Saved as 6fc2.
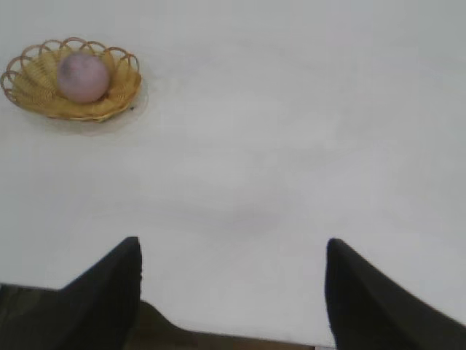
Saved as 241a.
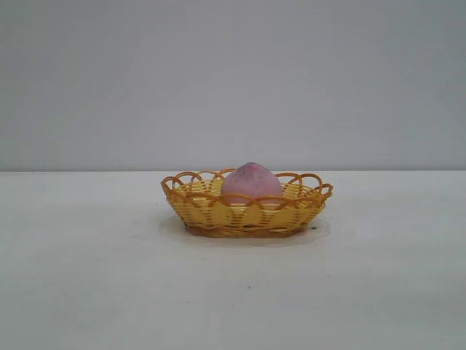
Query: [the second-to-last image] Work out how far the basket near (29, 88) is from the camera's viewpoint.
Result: 49.0 cm or so.
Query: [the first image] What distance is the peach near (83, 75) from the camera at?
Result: Depth: 45.8 cm.
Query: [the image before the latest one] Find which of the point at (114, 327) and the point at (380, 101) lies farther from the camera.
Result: That would be the point at (380, 101).
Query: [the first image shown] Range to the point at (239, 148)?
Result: It's 45.1 cm away.
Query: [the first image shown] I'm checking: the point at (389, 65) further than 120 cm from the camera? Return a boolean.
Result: false
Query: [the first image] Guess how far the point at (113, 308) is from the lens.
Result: 9.5 cm, roughly.
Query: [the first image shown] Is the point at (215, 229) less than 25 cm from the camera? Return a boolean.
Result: false
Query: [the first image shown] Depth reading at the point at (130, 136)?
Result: Estimated at 46.7 cm.
